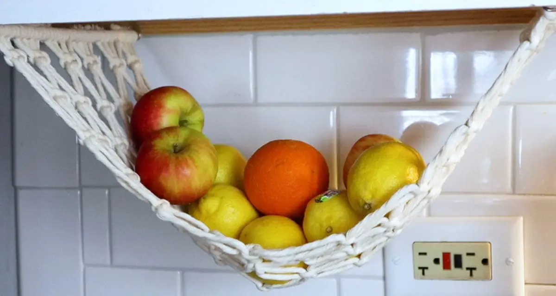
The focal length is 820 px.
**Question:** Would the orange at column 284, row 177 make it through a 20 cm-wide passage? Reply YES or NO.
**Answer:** YES

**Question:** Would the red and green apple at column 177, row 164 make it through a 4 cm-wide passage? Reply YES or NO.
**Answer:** NO

